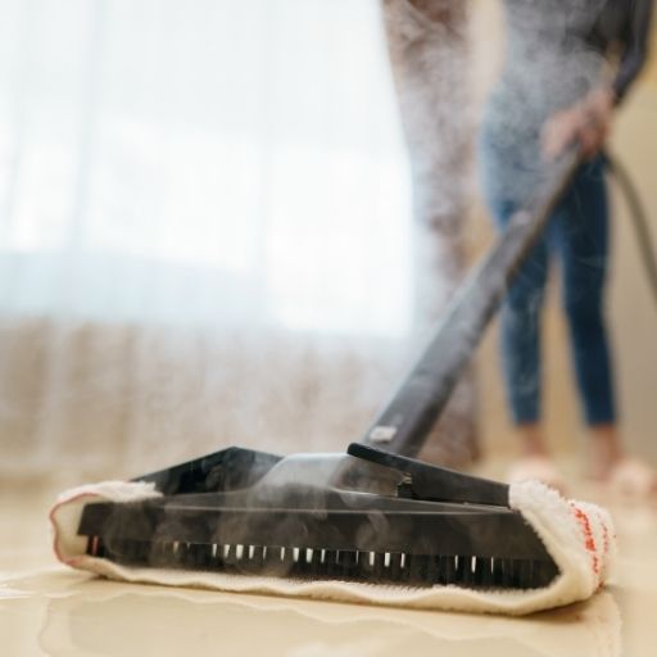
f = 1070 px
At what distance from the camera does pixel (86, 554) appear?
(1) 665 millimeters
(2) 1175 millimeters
(1)

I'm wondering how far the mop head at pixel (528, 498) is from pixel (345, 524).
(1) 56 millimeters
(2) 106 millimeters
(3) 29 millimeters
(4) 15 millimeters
(2)

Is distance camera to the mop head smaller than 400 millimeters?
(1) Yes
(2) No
(2)

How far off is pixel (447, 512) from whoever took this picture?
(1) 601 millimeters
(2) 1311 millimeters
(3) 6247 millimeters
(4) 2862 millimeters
(1)

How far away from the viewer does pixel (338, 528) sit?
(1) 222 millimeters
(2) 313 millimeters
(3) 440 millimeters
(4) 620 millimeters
(4)

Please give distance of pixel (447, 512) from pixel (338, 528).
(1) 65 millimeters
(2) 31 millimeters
(1)

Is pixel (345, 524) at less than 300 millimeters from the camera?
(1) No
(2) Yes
(1)

